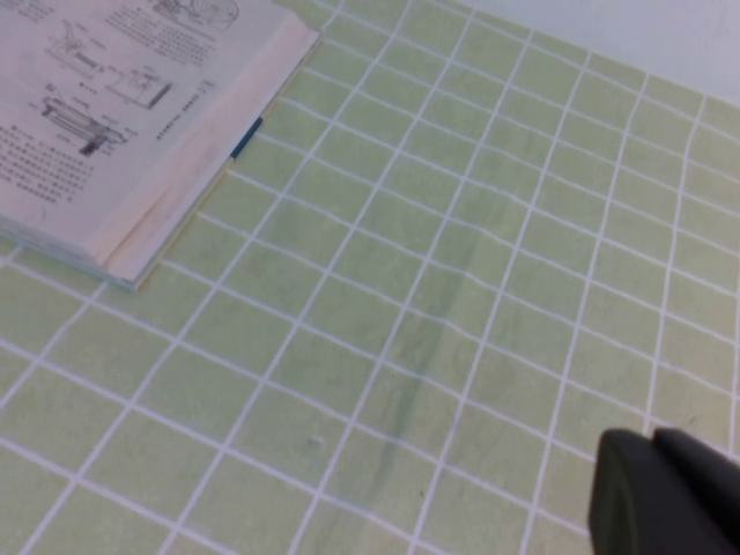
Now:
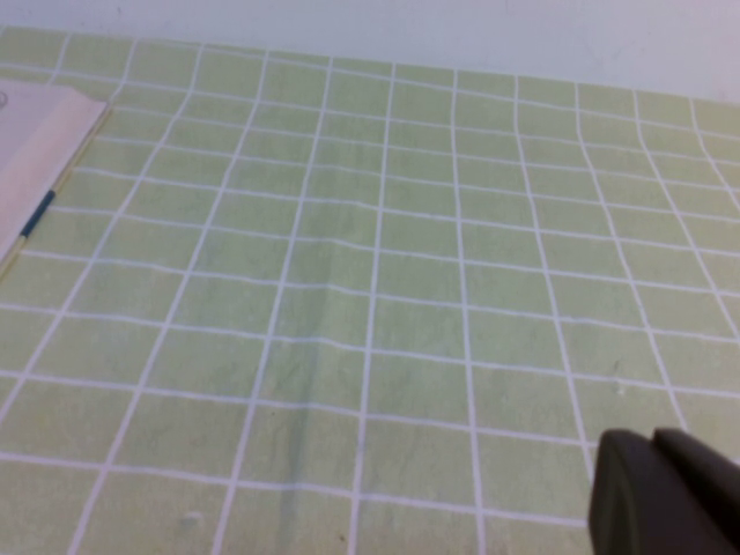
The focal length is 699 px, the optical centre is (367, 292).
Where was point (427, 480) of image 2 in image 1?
[499, 469]
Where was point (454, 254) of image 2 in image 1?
[584, 272]
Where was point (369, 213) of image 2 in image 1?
[520, 209]
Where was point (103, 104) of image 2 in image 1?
[316, 34]
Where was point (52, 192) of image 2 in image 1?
[261, 118]
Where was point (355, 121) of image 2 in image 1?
[534, 105]
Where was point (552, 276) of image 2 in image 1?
[666, 319]
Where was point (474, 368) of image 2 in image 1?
[567, 385]
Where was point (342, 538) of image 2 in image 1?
[422, 494]
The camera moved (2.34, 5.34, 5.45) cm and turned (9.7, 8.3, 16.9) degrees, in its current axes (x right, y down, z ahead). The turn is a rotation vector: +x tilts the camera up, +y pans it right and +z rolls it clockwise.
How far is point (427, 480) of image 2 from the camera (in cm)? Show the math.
In image 1: (499, 469)
Lens distortion: small
Corrected for the turn = (499, 469) rotated by (-9.7, -8.3, -16.9) degrees = (466, 561)
Disparity in y = 561 - 480 = 81 px
Pixels from centre = 561 - 292 = 269 px
Depth = (focal length × move down - pixels from centre × move ahead) / disparity = (699 × 5.34 - 269 × 5.45) / 81 = (3732.66 - 1466.05) / 81 = 2266.61 / 81 = 28.0 cm
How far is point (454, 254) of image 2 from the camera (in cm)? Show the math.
In image 1: (584, 272)
Lens distortion: small
Corrected for the turn = (584, 272) rotated by (-9.7, -8.3, -16.9) degrees = (481, 342)
Disparity in y = 342 - 254 = 88 px
Pixels from centre = 342 - 292 = 50 px
Depth = (focal length × move down - pixels from centre × move ahead) / disparity = (699 × 5.34 - 50 × 5.45) / 88 = (3732.66 - 272.5) / 88 = 3460.16 / 88 = 39.3 cm
